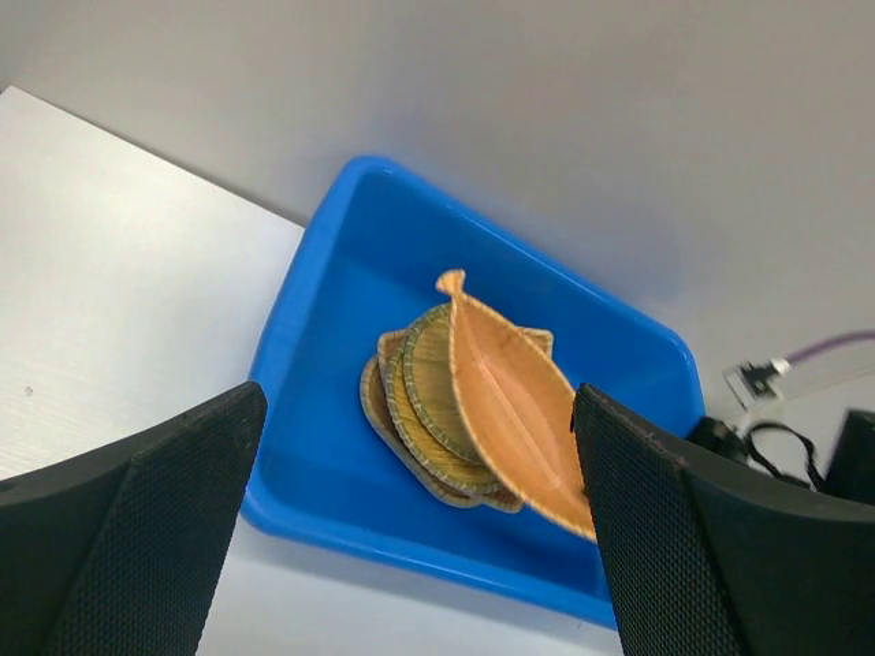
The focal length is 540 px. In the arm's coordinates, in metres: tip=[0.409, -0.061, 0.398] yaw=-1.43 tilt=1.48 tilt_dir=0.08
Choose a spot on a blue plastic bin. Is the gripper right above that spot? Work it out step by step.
Blue plastic bin: at (330, 488)
Where the gripper would land: (170, 574)
Error right in the picture ≈ 0.121 m
Error up in the picture ≈ 0.086 m
Picture right, in the arm's axes = (cos(yaw), sin(yaw)) = (cos(-1.43), sin(-1.43)) = (0.140, -0.990)
Picture up, in the arm's axes = (-sin(yaw), cos(yaw)) = (0.990, 0.140)
Move = error right × picture right + error up × picture up = 0.121 × (0.140, -0.990) + 0.086 × (0.990, 0.140) = (0.102, -0.108) m
Goal = tip + move = (0.409, -0.061) + (0.102, -0.108) = (0.511, -0.169) m
Length of the move = √(0.102² + (-0.108)²) = 0.149 m
Lined up (within 0.02 m)? 0.149 ≥ 0.02, so no
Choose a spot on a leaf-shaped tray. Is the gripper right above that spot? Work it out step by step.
Leaf-shaped tray: at (514, 397)
Where the gripper would land: (170, 574)
Error right in the picture ≈ 0.258 m
Error up in the picture ≈ 0.172 m
Picture right, in the arm's axes = (cos(yaw), sin(yaw)) = (cos(-1.43), sin(-1.43)) = (0.140, -0.990)
Picture up, in the arm's axes = (-sin(yaw), cos(yaw)) = (0.990, 0.140)
Move = error right × picture right + error up × picture up = 0.258 × (0.140, -0.990) + 0.172 × (0.990, 0.140) = (0.206, -0.231) m
Goal = tip + move = (0.409, -0.061) + (0.206, -0.231) = (0.615, -0.292) m
Length of the move = √(0.206² + (-0.231)²) = 0.310 m
Lined up (within 0.02 m)? 0.310 ≥ 0.02, so no
